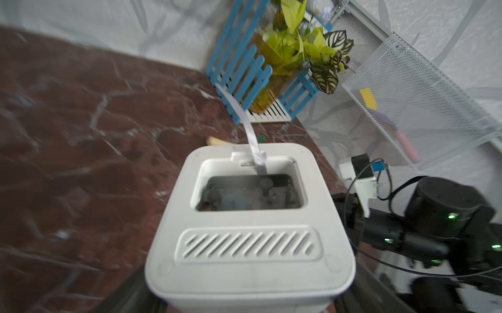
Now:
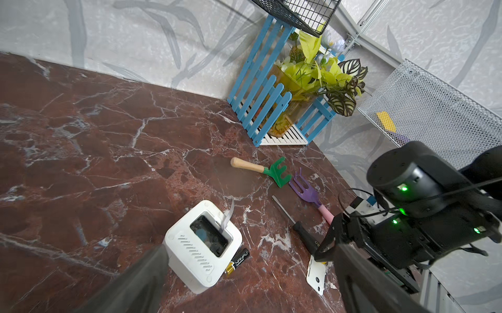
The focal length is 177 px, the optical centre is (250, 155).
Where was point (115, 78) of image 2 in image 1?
[66, 42]
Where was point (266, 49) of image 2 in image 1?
[247, 13]
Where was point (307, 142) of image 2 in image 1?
[290, 118]
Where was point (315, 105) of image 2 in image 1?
[300, 79]
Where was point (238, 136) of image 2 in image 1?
[216, 113]
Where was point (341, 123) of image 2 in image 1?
[325, 99]
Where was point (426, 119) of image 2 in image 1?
[406, 97]
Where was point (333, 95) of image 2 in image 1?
[316, 70]
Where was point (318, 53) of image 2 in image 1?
[303, 21]
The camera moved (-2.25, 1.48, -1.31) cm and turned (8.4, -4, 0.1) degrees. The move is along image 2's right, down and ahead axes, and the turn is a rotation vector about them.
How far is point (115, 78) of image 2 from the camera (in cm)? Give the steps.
Match in image 1: (66, 42)
Lens distortion: small, but non-square pixels can throw off triangulation
Depth by eye: about 40.3 cm
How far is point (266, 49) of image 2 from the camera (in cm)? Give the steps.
Match in image 1: (247, 13)
Lens distortion: small, but non-square pixels can throw off triangulation
Depth by eye: about 47.6 cm
